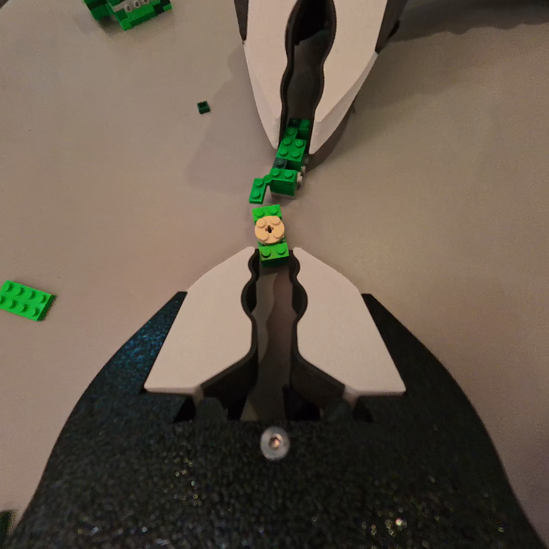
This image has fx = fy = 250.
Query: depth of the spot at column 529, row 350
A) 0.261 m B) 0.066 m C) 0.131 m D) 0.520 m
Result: C
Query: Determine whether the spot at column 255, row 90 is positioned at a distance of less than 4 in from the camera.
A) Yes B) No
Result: B
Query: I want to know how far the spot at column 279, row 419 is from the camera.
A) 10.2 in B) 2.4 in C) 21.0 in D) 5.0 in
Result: D
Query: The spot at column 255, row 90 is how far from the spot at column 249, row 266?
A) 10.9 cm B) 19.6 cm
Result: A
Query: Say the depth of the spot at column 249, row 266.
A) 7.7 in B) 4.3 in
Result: B
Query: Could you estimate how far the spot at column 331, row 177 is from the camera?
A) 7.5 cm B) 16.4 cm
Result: B
